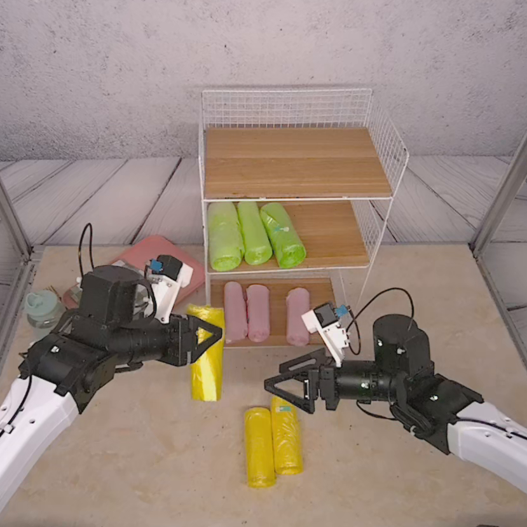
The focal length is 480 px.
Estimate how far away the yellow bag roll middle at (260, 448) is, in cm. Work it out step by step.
Edge pixels: (258, 406), (261, 489)
True size: about 14.1 cm
Apparent size = sqrt((261 - 258)^2 + (489 - 406)^2) = 83 px
Distance = focal length * true size / apparent size = 480 * 14.1 / 83 = 81.5 cm
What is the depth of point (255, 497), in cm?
84.4
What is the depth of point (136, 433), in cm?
92.2
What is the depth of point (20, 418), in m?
0.471
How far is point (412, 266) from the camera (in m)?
1.213
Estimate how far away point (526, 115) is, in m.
1.006
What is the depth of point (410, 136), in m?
1.045
